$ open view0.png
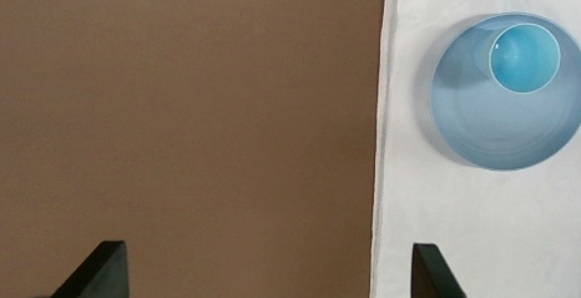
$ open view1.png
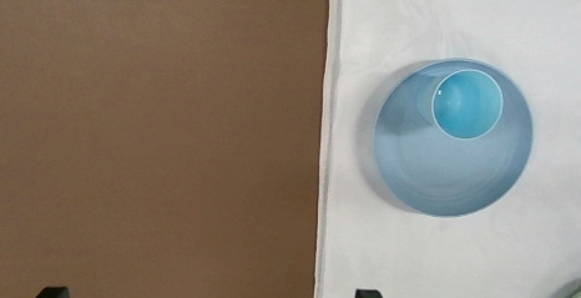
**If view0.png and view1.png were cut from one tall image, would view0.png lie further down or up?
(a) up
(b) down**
b

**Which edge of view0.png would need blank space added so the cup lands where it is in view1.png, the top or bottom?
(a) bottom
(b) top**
b

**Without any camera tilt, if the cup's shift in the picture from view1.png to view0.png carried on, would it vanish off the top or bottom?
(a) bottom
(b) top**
b

